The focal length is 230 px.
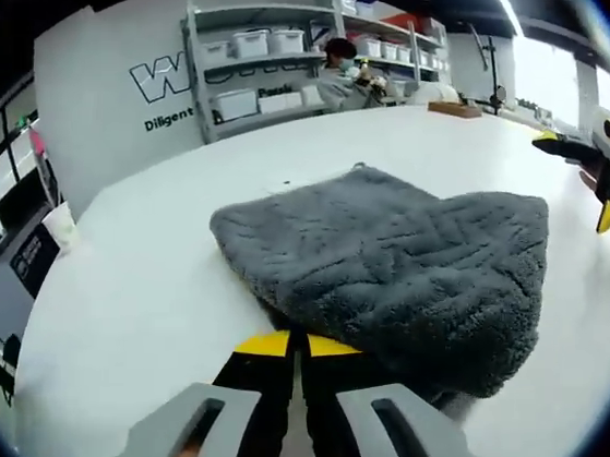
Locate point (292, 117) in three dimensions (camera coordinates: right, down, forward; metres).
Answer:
(-0.129, -1.281, 2.448)

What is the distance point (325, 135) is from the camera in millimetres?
602

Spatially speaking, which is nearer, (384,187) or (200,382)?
(200,382)

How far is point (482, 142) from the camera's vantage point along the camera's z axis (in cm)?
49.1

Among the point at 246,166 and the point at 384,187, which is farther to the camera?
the point at 246,166

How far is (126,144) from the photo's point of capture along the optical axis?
1676 millimetres

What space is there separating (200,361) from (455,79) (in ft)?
20.32

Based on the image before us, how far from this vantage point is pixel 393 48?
2258mm

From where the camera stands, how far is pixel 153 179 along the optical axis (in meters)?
0.53

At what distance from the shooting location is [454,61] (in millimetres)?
3441

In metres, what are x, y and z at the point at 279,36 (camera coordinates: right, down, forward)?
(-0.202, -1.719, 1.534)

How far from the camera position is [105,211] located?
408 mm

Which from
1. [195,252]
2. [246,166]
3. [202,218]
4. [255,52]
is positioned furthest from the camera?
[255,52]

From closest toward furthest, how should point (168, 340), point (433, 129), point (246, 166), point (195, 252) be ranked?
point (168, 340) → point (195, 252) → point (246, 166) → point (433, 129)

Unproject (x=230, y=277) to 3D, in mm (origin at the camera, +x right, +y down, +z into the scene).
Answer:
(-65, 43, 193)

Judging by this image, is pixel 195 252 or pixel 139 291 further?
pixel 195 252

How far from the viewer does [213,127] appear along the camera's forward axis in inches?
66.09

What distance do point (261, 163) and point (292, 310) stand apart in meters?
0.39

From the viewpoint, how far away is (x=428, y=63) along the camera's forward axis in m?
2.66

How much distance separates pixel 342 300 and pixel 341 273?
15 mm

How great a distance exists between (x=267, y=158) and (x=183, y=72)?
221.6 centimetres

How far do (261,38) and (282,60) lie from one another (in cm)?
85.0

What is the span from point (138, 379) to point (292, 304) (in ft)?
0.44
